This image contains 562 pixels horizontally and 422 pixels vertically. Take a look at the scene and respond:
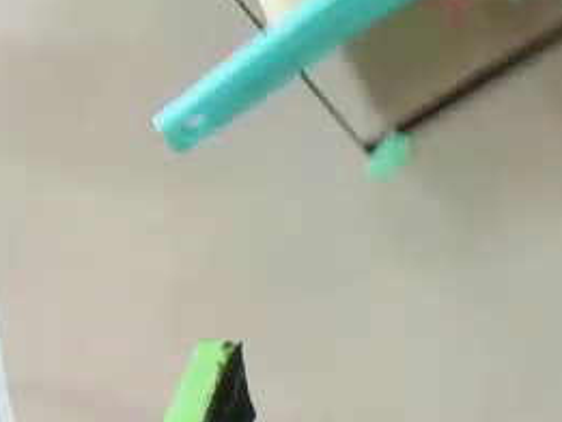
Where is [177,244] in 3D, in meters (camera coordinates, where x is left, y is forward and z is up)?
(0.093, 0.702, -0.031)

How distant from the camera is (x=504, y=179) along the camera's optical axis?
1.775 ft

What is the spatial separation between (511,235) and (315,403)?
0.187m

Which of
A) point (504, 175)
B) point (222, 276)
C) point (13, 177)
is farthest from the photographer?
point (13, 177)

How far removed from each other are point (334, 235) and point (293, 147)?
9.7 centimetres

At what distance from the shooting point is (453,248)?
54.7 centimetres

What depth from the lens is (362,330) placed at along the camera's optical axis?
56.5 cm

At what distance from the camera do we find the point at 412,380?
530 mm

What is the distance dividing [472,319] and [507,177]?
4.14 inches

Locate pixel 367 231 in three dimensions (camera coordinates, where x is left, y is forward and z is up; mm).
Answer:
(-64, 593, -16)

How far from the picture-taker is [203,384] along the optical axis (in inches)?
5.16

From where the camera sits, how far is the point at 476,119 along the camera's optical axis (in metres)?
0.572

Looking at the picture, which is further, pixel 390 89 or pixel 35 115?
pixel 35 115

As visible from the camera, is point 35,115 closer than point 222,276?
No

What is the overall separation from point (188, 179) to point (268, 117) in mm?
97

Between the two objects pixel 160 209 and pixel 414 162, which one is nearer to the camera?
pixel 414 162

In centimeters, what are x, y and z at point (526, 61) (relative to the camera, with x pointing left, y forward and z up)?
(-18.6, 56.8, 11.2)

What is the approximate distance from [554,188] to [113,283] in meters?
0.416

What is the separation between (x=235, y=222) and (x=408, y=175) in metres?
0.162

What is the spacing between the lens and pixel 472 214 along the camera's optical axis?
0.546 metres

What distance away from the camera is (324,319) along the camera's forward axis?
58.8 cm

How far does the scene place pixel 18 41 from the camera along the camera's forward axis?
100.3 cm

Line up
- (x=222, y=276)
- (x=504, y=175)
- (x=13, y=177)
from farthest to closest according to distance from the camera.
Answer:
(x=13, y=177)
(x=222, y=276)
(x=504, y=175)
